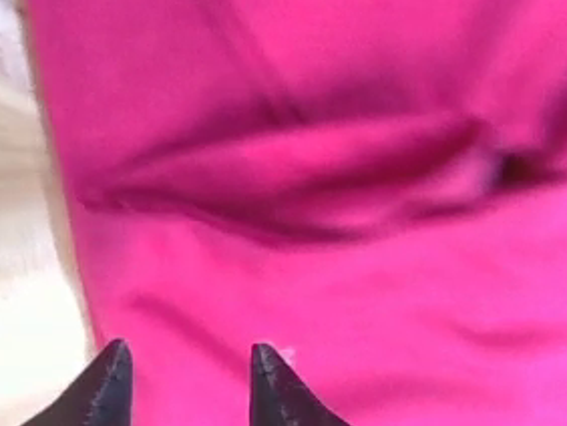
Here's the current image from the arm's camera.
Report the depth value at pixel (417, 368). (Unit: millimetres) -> Estimated at 259 mm.
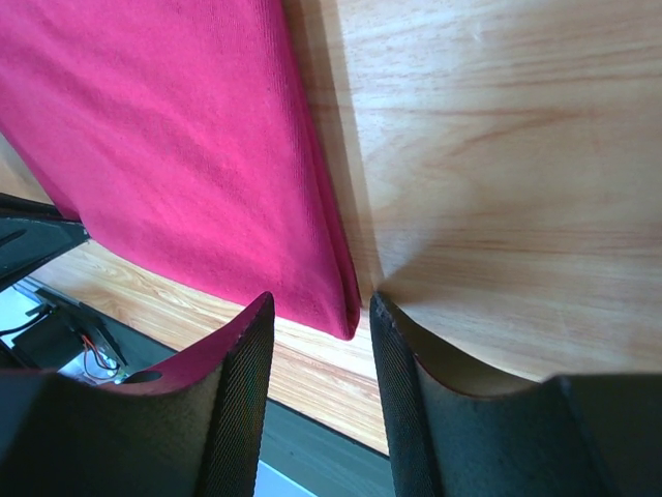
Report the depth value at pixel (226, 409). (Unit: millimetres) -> Estimated at 75 mm.
